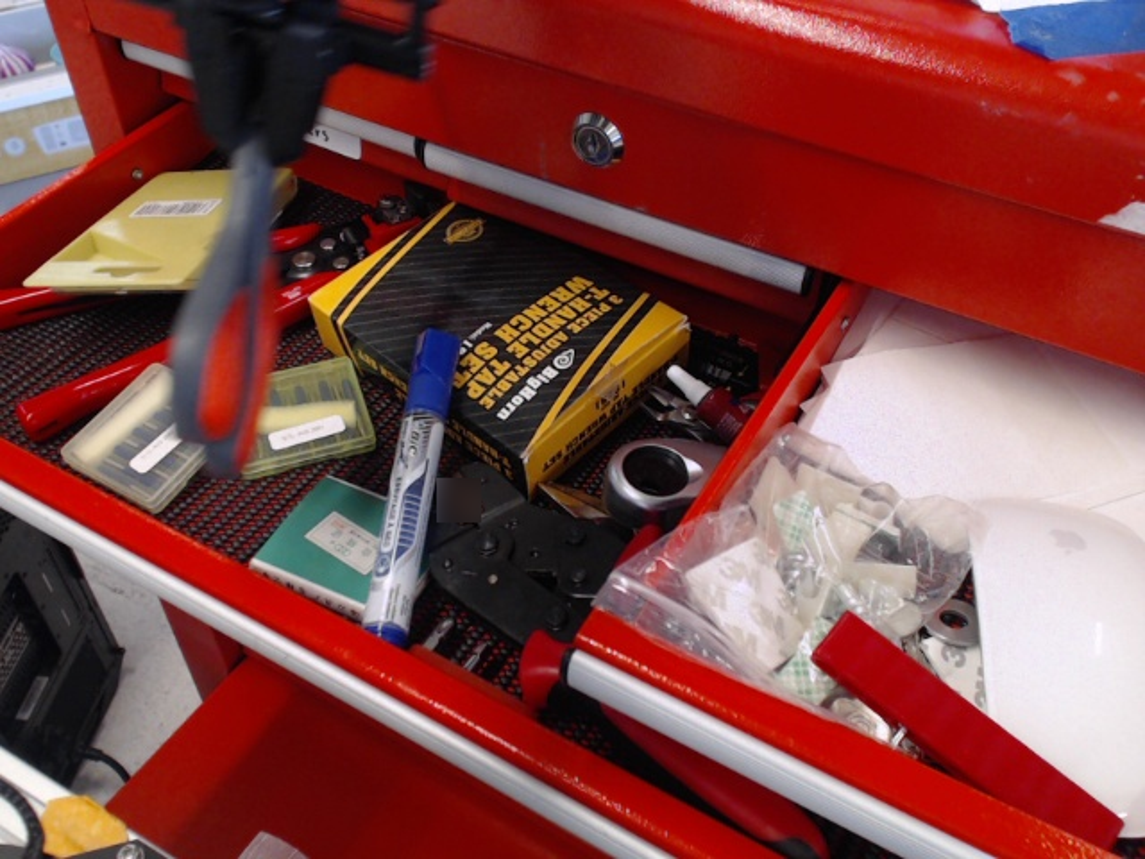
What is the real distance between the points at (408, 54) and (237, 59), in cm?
5.8
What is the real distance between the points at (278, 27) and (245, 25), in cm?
1.0
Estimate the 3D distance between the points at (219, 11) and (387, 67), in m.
0.050
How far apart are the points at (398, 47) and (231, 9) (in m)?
0.050
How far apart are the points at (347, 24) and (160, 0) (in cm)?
5.5
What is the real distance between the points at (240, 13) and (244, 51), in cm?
2.7
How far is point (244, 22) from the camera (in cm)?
32.5
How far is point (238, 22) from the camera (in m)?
0.325
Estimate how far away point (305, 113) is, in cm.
33.6
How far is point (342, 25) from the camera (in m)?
0.326
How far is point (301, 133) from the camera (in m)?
0.341
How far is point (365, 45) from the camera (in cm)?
32.7
